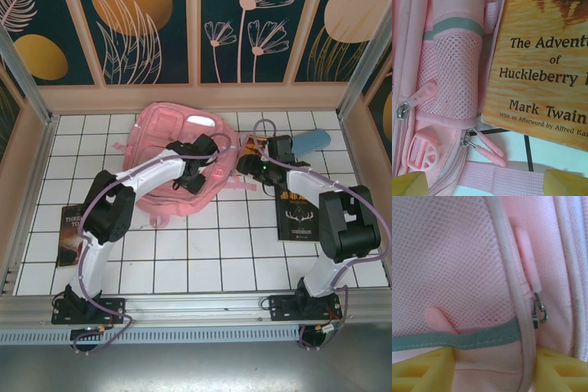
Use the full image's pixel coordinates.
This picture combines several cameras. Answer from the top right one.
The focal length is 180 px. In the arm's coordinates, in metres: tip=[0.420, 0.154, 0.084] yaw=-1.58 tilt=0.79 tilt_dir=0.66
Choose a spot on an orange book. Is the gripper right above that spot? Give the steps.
Orange book: at (555, 60)
Spot straight below the gripper: (530, 161)
Gap right in the image ≈ 0.030 m
Gap up in the image ≈ 0.073 m
Image right, in the arm's axes = (cos(yaw), sin(yaw)) = (cos(-1.58), sin(-1.58)) = (-0.009, -1.000)
Image up, in the arm's axes = (-sin(yaw), cos(yaw)) = (1.000, -0.009)
Move = gap right * image right + gap up * image up = 0.030 * (-0.009, -1.000) + 0.073 * (1.000, -0.009) = (0.073, -0.031) m
Goal = tip + move = (0.420, 0.154) + (0.073, -0.031) = (0.493, 0.123) m
Distance to move = sqrt(0.073^2 + (-0.031)^2) = 0.079 m
Lined up (within 0.02 m)? 0.079 >= 0.02, so no
